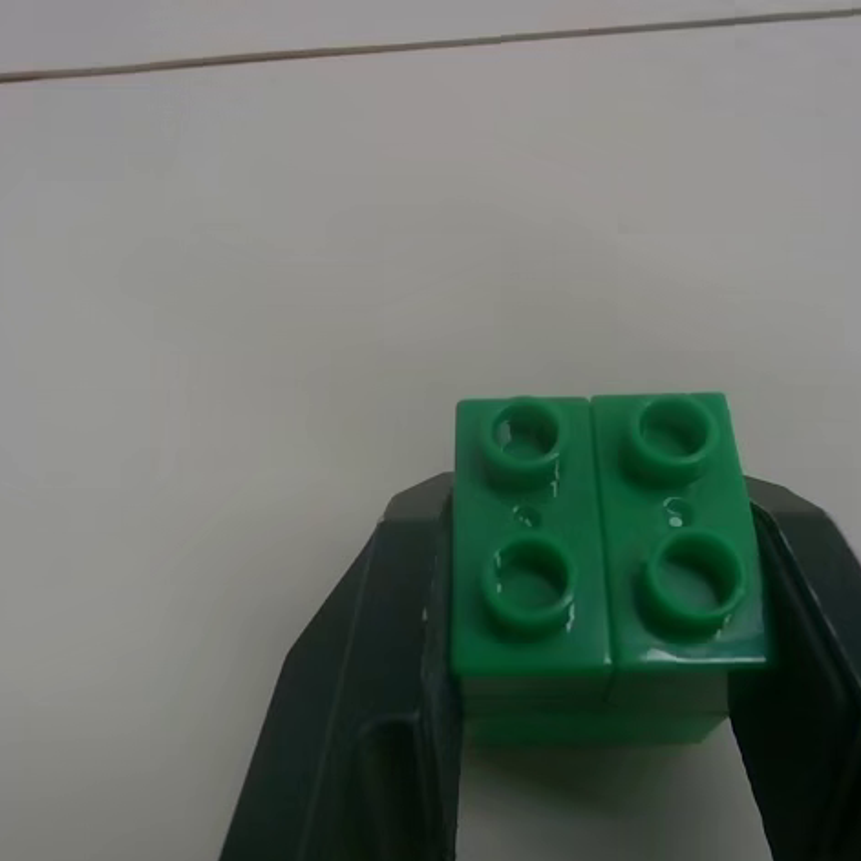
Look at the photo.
**Confirm or deny: the green brick @ (x=531, y=631) is wider than 2.8 centimetres. True or false?**
False

**What is the true length of the green brick @ (x=531, y=631), not its size in pixels?**
3.2 centimetres

**What is the depth value of the green brick @ (x=531, y=631)?**
6.7 centimetres

